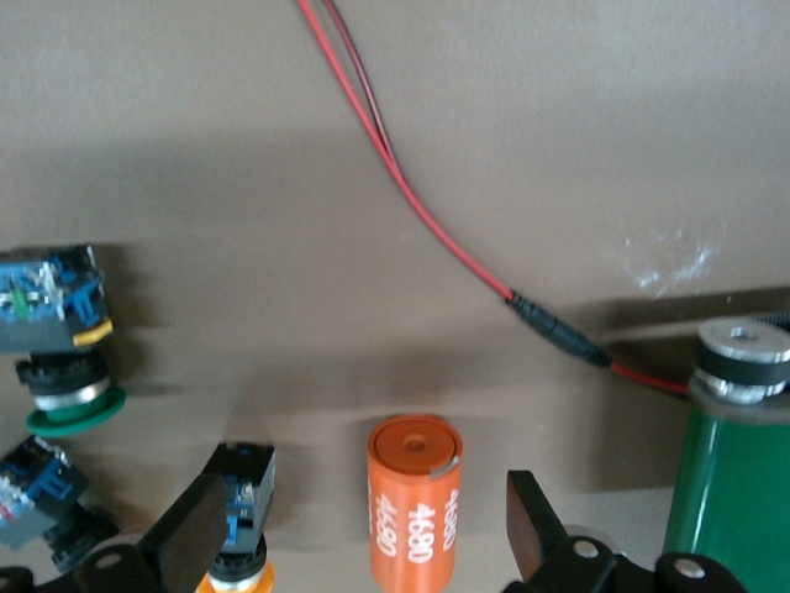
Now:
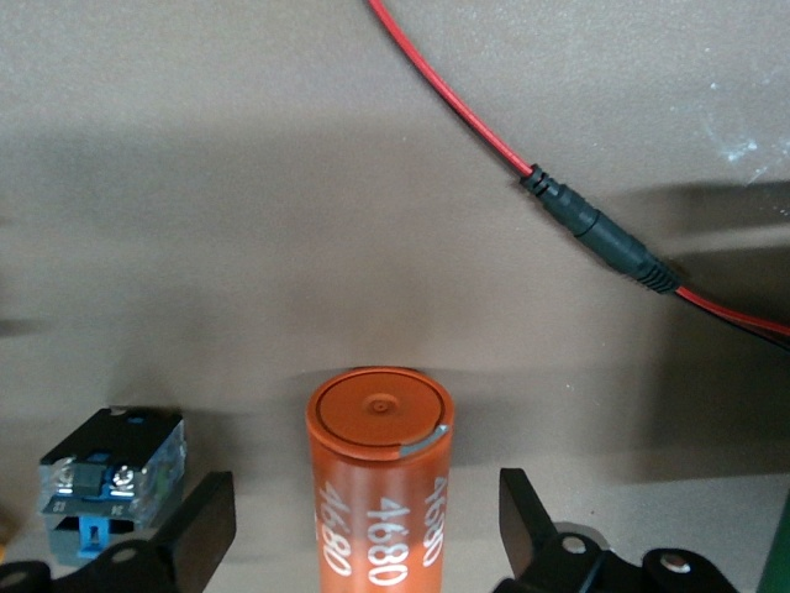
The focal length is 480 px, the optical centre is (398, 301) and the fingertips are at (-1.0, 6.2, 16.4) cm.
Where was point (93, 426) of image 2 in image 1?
[219, 456]
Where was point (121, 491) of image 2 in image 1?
[245, 500]
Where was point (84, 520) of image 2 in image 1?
[228, 519]
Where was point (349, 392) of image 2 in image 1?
[394, 434]
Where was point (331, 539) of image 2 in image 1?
[383, 531]
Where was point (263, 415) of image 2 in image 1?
[329, 447]
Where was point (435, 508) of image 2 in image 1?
[451, 511]
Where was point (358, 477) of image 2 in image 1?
[402, 491]
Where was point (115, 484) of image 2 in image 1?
[241, 496]
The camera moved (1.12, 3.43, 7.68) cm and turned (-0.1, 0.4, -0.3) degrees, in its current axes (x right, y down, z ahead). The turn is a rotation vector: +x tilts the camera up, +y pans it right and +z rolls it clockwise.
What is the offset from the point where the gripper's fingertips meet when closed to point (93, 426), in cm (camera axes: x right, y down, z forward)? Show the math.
Same point in image 1: (219, 456)
Lens distortion: small
Corrected for the turn = (219, 456) rotated by (0.1, -0.4, 0.3) degrees = (214, 455)
Shift in x = 214 - 93 = 121 px
Pixels from centre = 214 - 398 = -184 px
Depth = (focal length * move right - pixels from centre * move ahead) / shift = (480 * 1.12 - (-184) * 7.68) / 121 = (537.6 - (-1413.12)) / 121 = 1950.72 / 121 = 16.1 cm
Right of the camera: about -10.4 cm
Down from the camera: about 4.2 cm
Offset = (right, down, depth) - fingertips = (-10.4, 4.2, 16.1) - (-1.0, 6.2, 16.4) = (-9.4, -2.0, -0.3) cm
Is that point where the fingertips would close? no
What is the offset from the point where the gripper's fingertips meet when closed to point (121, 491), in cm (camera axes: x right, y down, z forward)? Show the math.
Same point in image 1: (245, 500)
Lens distortion: small
Corrected for the turn = (245, 500) rotated by (0.1, -0.4, 0.3) degrees = (240, 499)
Shift in x = 240 - 121 = 119 px
Pixels from centre = 240 - 398 = -158 px
Depth = (focal length * move right - pixels from centre * move ahead) / shift = (480 * 1.12 - (-158) * 7.68) / 119 = (537.6 - (-1213.44)) / 119 = 1751.04 / 119 = 14.7 cm
Right of the camera = (x - centre x) * depth / focal length = (121 - 398) * 14.7 / 480 = -8.5 cm
Down from the camera = (y - centre y) * depth / focal length = (491 - 301) * 14.7 / 480 = 5.8 cm
Offset = (right, down, depth) - fingertips = (-8.5, 5.8, 14.7) - (-1.0, 6.2, 16.4) = (-7.5, -0.4, -1.7) cm
Is that point where the fingertips would close? no
